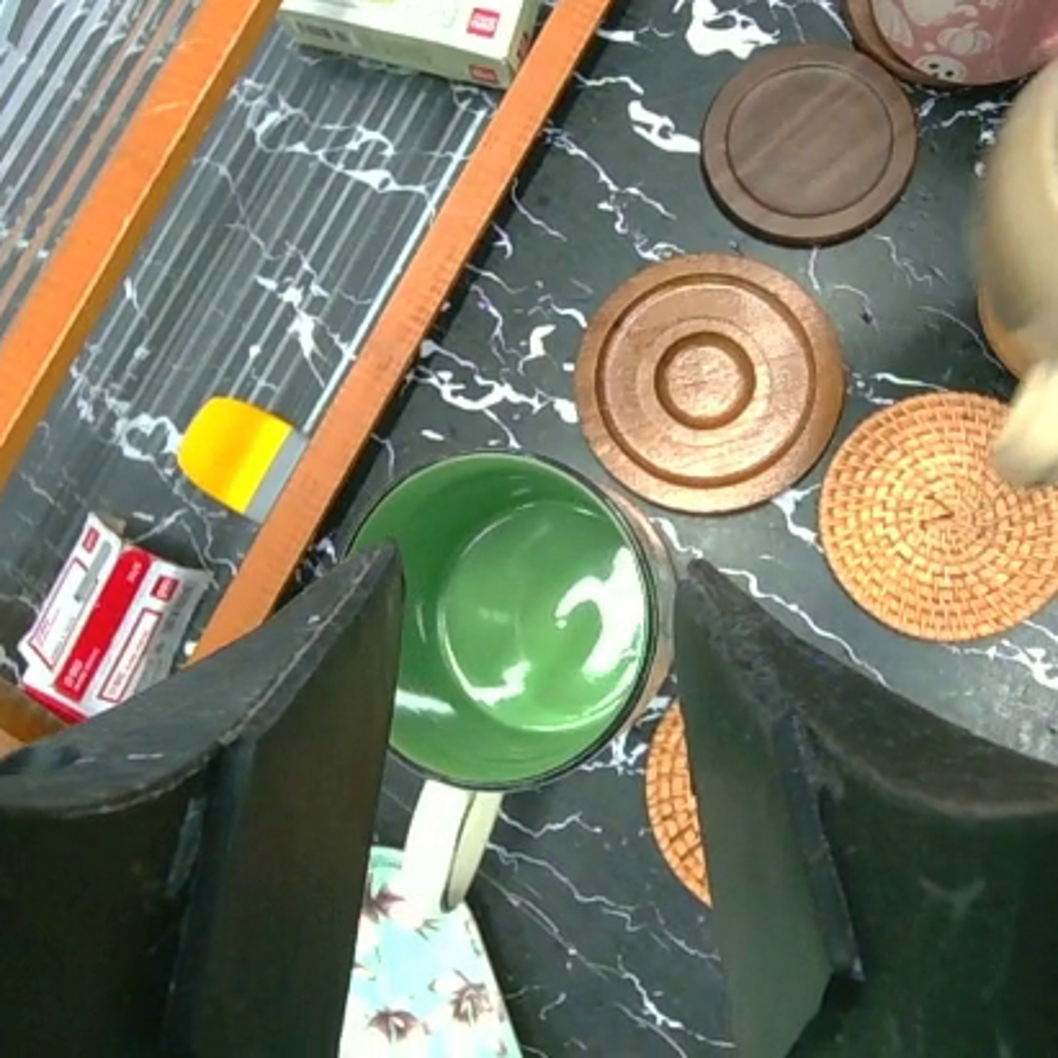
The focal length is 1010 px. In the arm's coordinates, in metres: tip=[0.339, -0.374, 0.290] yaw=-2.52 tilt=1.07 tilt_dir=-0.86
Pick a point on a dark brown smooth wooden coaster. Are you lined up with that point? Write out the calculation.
Dark brown smooth wooden coaster: pixel (812, 129)
Going straight down, the gripper lands at: (644, 617)
Gap right in the picture ≈ 0.073 m
Gap up in the picture ≈ 0.203 m
Picture right, in the arm's axes = (cos(yaw), sin(yaw)) = (cos(-2.52), sin(-2.52)) = (-0.813, -0.582)
Picture up, in the arm's axes = (-sin(yaw), cos(yaw)) = (0.582, -0.813)
Move = gap right × picture right + gap up × picture up = 0.073 × (-0.813, -0.582) + 0.203 × (0.582, -0.813) = (0.059, -0.208) m
Goal = tip + move = (0.339, -0.374) + (0.059, -0.208) = (0.398, -0.582) m
Distance to move = √(0.059² + (-0.208)²) = 0.216 m
Lined up (within 0.02 m)? 0.216 ≥ 0.02, so no
